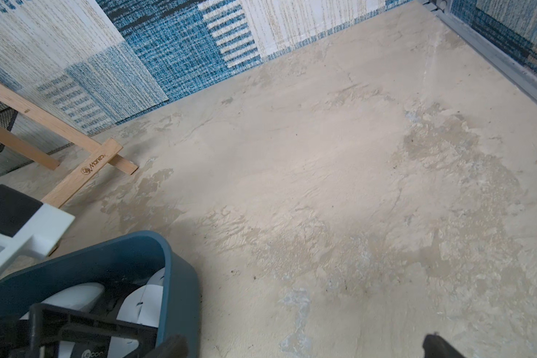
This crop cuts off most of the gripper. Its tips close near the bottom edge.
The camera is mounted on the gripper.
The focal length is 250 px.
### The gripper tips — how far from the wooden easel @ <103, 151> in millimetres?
419 millimeters.

